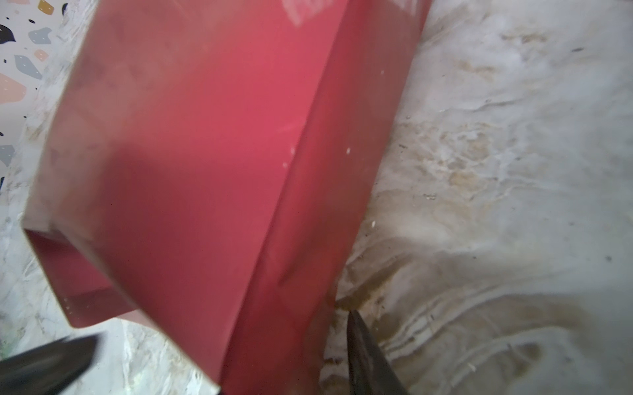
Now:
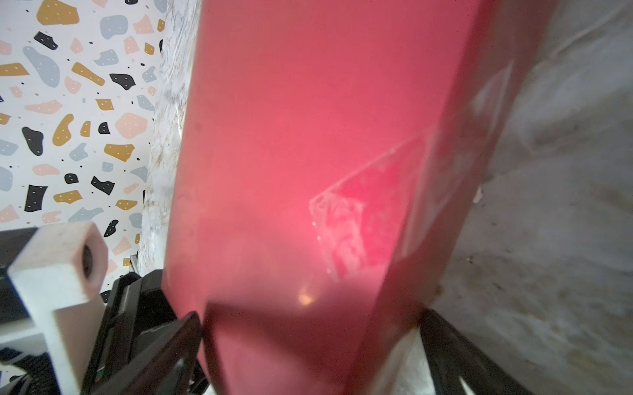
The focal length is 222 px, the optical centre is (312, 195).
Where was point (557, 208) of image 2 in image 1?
[435, 80]
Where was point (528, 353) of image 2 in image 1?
[425, 189]
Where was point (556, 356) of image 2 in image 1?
[442, 182]
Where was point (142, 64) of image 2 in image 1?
[32, 21]
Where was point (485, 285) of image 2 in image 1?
[394, 148]
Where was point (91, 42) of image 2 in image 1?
out of view
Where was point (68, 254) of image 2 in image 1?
out of view
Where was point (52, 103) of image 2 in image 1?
out of view
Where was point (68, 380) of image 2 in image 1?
out of view
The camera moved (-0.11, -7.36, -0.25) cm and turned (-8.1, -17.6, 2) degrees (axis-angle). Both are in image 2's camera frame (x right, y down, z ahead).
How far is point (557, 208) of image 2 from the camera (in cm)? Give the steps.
Same point in image 1: (435, 80)
Lens distortion: small, but non-square pixels can throw off triangulation
Depth by eye ≈ 8.0 cm
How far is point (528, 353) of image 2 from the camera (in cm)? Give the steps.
Same point in image 1: (425, 189)
Lens distortion: small, but non-square pixels can throw off triangulation
Depth by eye ≈ 8.3 cm
